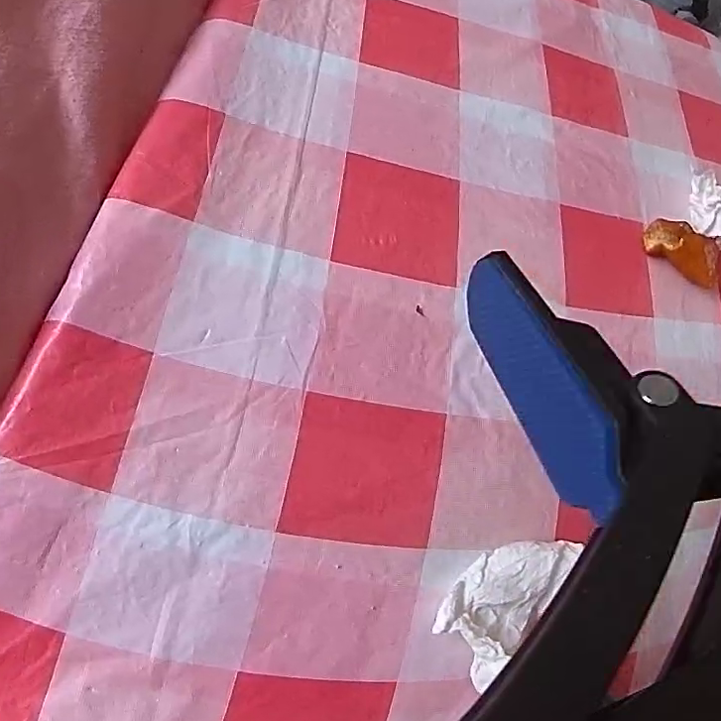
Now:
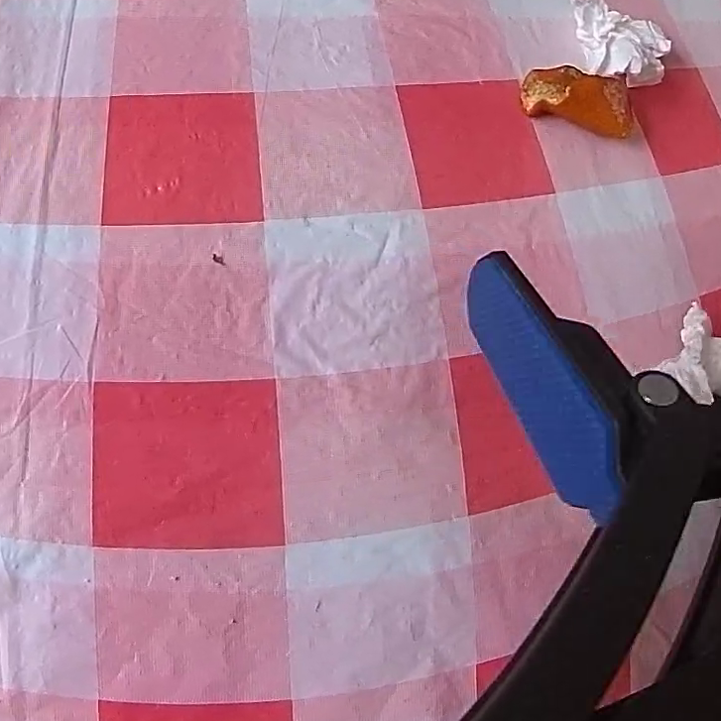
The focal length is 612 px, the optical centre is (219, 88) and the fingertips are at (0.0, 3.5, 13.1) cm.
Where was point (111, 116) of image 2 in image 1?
[347, 169]
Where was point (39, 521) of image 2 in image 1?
[233, 504]
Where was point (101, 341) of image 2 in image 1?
[318, 358]
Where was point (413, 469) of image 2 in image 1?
[527, 501]
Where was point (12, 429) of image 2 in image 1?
[226, 421]
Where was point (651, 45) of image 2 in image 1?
out of view
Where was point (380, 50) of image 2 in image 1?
[552, 171]
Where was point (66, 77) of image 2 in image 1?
[311, 123]
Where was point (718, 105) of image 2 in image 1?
out of view
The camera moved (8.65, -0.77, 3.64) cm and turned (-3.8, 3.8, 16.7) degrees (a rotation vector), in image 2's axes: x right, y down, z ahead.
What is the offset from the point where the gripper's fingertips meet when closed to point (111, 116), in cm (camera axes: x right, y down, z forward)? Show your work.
In image 1: (347, 169)
Lens distortion: small
Corrected for the turn = (347, 169) rotated by (3.8, -3.8, -16.7) degrees = (317, 94)
Shift in x = 317 - 111 = 206 px
Pixels from centre = 317 - 219 = 98 px
Depth = (focal length · move right - pixels from centre · move ahead) / shift = (612 · 8.65 - 98 · 3.64) / 206 = (5293.8 - 356.72) / 206 = 4937.08 / 206 = 24.0 cm
Right of the camera = (x - centre x) · depth / focal length = (111 - 219) · 24.0 / 612 = -4.2 cm
Down from the camera = (y - centre y) · depth / focal length = (116 - 88) · 24.0 / 612 = 1.1 cm
Offset = (right, down, depth) - fingertips = (-4.2, 1.1, 24.0) - (0.0, 3.5, 13.1) = (-4.2, -2.4, 10.9) cm
Between the fingers? no
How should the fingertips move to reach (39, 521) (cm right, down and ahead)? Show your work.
In image 1: (233, 504)
Lens distortion: too large to triangulate
Depth by eye ≈ 14.5 cm
Right of the camera ≈ -5.4 cm
Down from the camera ≈ 13.1 cm
Offset = (right, down, depth) - fingertips = (-5.4, 13.1, 14.5) - (0.0, 3.5, 13.1) = (-5.4, 9.6, 1.4) cm
Between the fingers? no
